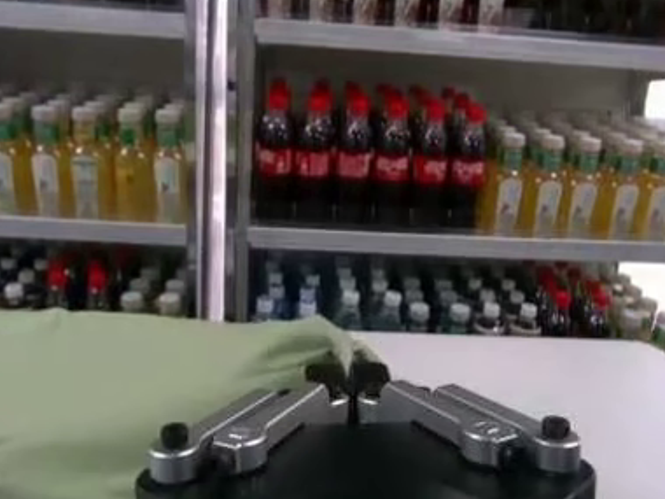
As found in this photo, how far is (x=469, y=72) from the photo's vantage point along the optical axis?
1325 mm

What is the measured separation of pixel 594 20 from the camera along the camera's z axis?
1.029m

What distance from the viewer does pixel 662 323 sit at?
114.4cm

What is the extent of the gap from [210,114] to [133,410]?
57.9 centimetres

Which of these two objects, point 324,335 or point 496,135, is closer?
point 324,335

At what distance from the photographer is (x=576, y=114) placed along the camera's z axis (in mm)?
1354

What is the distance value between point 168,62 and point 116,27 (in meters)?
0.331

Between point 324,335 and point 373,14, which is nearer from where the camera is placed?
point 324,335

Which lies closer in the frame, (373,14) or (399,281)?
(373,14)

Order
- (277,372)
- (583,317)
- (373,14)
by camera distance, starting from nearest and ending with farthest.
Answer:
(277,372), (373,14), (583,317)

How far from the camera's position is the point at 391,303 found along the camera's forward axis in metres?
1.111

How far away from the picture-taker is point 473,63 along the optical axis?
1317 mm

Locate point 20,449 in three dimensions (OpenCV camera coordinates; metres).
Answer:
(-0.194, 0.123, 0.354)

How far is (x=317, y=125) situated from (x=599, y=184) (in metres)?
0.541

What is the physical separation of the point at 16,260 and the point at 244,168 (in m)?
0.593

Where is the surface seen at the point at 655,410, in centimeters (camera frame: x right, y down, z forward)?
(25.5, 12.7, 45.1)

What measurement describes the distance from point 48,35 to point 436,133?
0.865 metres

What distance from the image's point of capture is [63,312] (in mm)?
530

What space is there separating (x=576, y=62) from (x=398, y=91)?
1.123 ft

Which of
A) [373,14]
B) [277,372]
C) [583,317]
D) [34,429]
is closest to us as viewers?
[34,429]

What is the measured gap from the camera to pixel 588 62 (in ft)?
3.295

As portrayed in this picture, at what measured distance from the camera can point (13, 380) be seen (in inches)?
16.76

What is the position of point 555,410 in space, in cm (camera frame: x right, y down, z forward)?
(17.2, 12.4, 44.3)
